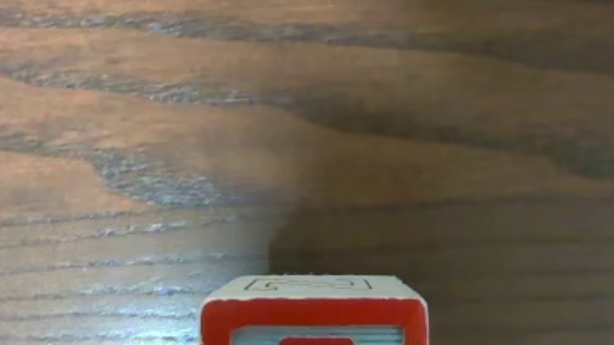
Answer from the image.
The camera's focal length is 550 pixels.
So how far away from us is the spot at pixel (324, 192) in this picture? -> Around 0.111 m
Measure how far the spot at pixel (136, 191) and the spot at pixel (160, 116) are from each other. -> Around 0.016 m
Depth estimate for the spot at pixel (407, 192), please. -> Around 0.110 m
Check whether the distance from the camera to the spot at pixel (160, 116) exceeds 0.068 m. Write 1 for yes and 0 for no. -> 1
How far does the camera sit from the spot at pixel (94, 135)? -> Around 0.116 m
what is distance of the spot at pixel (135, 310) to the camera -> Around 0.114 m
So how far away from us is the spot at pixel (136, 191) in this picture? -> Around 0.115 m
